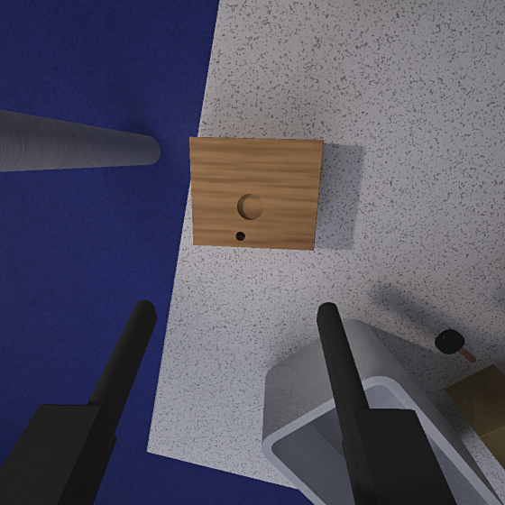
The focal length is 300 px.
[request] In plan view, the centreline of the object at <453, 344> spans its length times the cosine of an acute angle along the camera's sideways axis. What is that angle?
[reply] 37°.
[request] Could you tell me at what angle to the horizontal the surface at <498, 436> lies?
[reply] 0°.
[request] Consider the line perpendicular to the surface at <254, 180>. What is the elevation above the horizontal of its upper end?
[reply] 90°.
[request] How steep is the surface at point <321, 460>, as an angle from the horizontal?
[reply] 90°.
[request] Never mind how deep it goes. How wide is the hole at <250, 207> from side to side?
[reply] 0.02 m.
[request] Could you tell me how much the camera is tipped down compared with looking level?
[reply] 72°.
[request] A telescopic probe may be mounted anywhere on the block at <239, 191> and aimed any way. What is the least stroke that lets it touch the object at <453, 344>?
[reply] 0.16 m.
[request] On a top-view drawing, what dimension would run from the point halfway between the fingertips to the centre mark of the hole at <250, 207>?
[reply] 0.03 m.
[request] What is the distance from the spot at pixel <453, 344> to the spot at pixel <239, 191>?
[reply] 0.25 m.
